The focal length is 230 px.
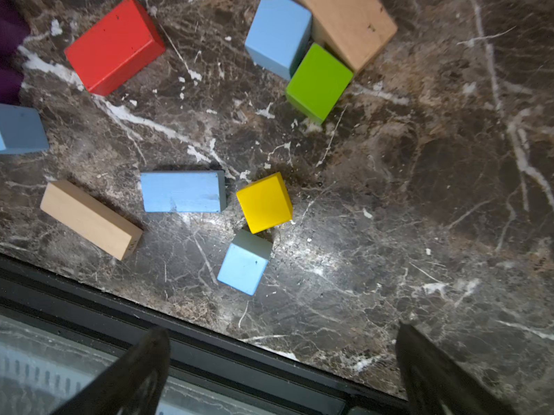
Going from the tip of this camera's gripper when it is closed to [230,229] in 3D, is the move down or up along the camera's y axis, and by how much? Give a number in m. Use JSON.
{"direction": "up", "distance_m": 0.033}

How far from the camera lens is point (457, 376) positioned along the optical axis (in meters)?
0.066

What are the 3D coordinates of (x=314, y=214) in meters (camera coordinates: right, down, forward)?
(0.030, 0.006, 0.186)

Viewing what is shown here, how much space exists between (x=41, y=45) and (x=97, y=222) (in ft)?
0.424

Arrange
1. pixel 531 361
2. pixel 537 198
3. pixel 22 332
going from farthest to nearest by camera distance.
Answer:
pixel 22 332, pixel 531 361, pixel 537 198

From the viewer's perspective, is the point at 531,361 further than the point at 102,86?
Yes

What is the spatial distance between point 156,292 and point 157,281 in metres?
0.010

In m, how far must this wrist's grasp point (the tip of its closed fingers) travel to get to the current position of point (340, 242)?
0.108

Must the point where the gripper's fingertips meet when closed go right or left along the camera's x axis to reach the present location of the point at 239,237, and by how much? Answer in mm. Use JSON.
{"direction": "left", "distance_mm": 31}

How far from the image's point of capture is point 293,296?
0.203m

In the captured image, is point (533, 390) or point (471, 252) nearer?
point (471, 252)

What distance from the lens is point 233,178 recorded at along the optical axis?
7.29 inches

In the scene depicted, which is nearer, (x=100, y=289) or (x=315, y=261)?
(x=315, y=261)

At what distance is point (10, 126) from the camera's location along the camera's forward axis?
0.556ft

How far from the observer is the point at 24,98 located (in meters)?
0.187

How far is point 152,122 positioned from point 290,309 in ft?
0.601

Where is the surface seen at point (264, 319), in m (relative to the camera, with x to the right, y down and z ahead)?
(-0.011, 0.094, 0.211)

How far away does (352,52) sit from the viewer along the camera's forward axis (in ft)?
0.435

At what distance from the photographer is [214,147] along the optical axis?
181 millimetres

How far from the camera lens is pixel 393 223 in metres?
0.181

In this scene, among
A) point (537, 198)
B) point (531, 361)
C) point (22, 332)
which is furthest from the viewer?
point (22, 332)

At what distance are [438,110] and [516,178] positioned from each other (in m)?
0.076

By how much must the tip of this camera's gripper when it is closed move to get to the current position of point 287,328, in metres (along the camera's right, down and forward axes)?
(0.007, 0.052, 0.116)

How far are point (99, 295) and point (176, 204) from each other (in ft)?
0.408

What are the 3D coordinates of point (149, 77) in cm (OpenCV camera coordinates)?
(-9.4, -9.0, 17.5)

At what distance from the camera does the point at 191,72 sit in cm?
17.1

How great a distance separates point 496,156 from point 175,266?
0.869ft
